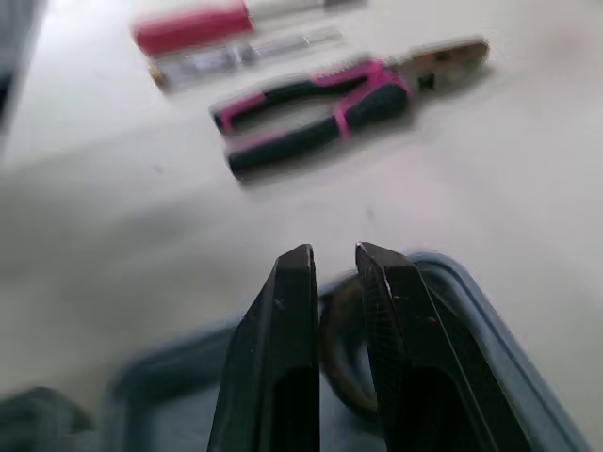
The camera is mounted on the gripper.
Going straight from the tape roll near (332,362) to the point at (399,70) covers 6.2 inches.
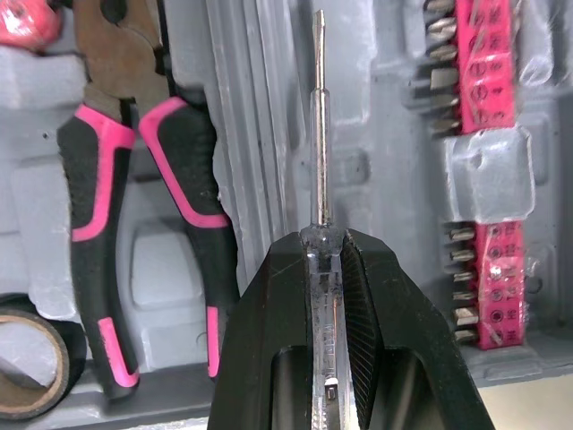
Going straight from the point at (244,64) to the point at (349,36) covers 1.4 inches.
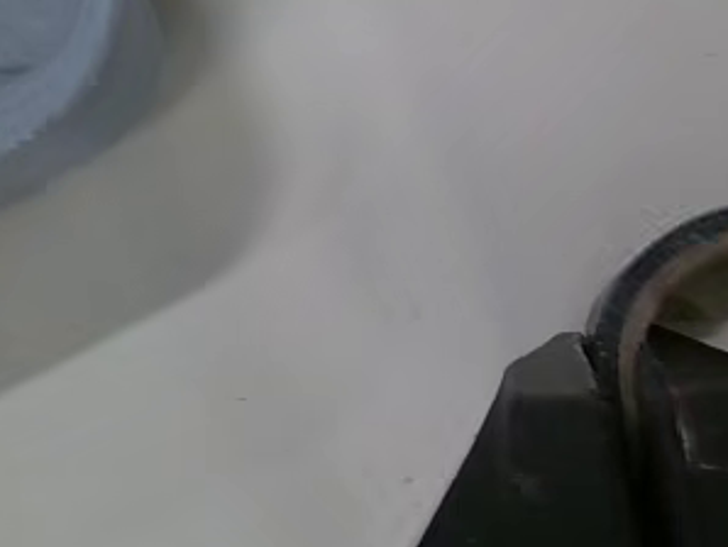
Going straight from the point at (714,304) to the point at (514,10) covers 1.5 inches.
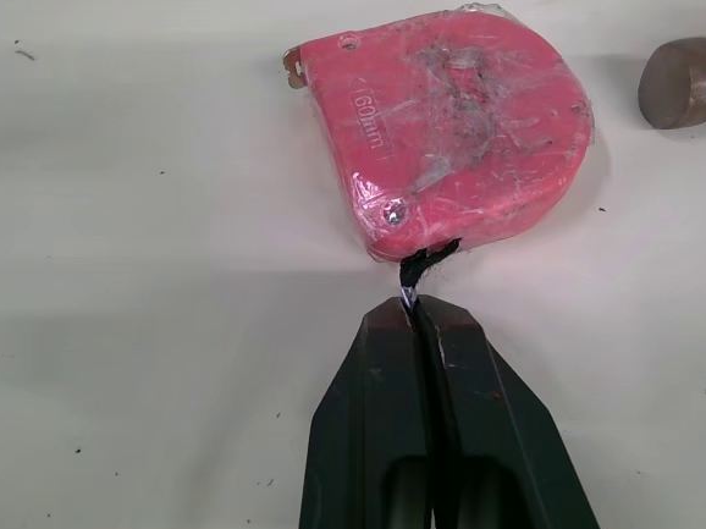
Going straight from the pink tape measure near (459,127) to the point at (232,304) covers 2.4 inches.
